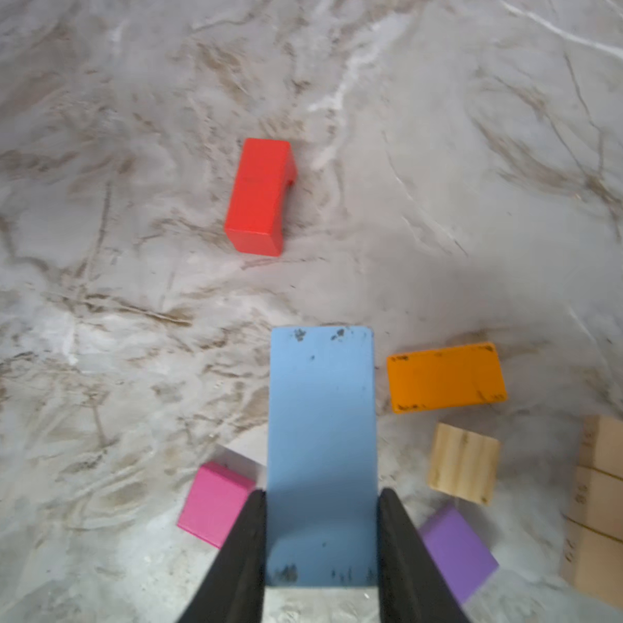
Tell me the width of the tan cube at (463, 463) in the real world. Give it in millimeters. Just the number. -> 31
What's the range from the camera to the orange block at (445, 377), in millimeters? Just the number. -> 185
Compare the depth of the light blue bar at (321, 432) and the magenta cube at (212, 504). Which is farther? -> magenta cube
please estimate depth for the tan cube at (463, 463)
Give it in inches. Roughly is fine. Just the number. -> 7
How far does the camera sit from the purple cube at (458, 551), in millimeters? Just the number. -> 164
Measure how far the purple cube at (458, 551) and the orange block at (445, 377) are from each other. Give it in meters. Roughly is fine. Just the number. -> 0.08
